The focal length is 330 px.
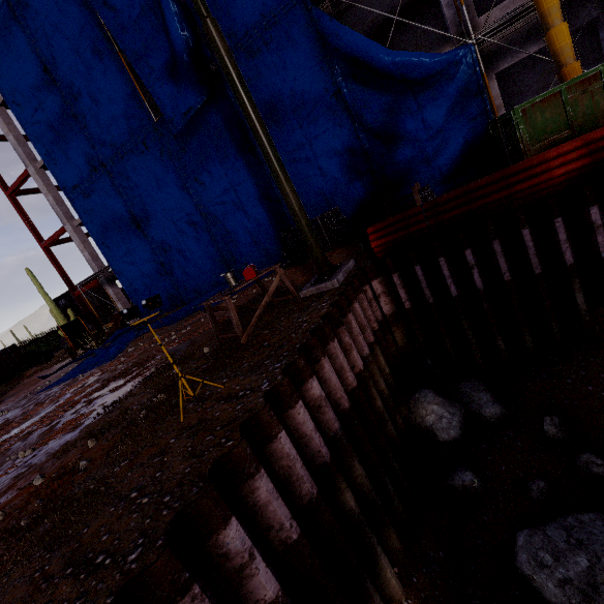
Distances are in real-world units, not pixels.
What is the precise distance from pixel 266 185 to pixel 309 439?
12.0 m

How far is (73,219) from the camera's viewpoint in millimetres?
22488

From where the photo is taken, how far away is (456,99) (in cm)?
1027

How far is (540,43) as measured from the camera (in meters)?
10.4

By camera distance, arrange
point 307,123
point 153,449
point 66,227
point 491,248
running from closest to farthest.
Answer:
point 153,449 → point 491,248 → point 307,123 → point 66,227

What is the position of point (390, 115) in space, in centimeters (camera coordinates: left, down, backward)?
(-299, -630, -1102)

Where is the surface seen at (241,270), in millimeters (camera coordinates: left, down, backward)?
(2944, -1536, -16219)

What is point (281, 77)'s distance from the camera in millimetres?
12009

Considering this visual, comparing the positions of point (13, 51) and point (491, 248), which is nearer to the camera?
point (491, 248)

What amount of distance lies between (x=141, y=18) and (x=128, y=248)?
1040 cm

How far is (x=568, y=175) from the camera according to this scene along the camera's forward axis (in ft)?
18.1

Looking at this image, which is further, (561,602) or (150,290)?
(150,290)

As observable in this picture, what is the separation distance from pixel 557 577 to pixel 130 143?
767 inches

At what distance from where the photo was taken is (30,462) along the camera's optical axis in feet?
18.1

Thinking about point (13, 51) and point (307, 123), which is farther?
point (13, 51)

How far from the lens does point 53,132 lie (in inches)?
676

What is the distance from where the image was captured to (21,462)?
574 centimetres

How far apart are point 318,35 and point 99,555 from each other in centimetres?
1399

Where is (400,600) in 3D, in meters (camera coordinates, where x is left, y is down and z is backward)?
(-1.42, 4.27, -4.76)

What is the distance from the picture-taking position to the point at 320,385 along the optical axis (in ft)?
15.8

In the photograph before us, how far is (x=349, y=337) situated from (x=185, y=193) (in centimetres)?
1302

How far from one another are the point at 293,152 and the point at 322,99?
6.90 feet

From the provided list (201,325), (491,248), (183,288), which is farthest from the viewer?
(183,288)
